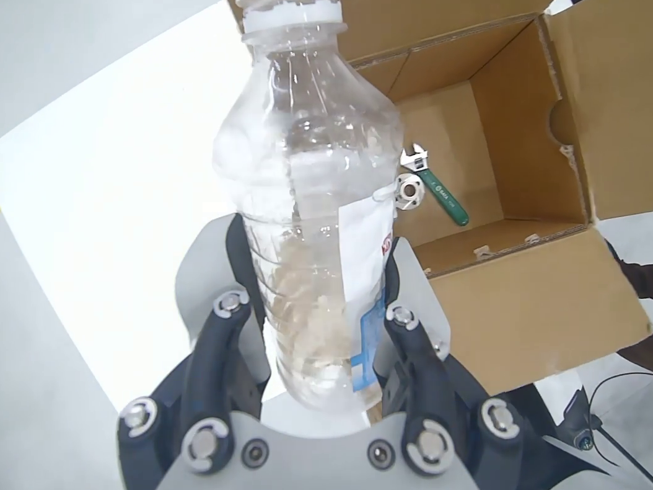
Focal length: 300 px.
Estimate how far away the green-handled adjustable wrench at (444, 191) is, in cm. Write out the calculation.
True size ≈ 12.9 cm
Edge pixels: (410, 153), (468, 217)
Size in the image = sqrt((468 - 410)^2 + (217 - 153)^2) = 86 px
Distance = focal length * true size / size in the image = 300 * 12.9 / 86 = 45.0 cm
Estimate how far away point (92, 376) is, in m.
1.076
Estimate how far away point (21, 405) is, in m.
1.081
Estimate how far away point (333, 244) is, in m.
0.100
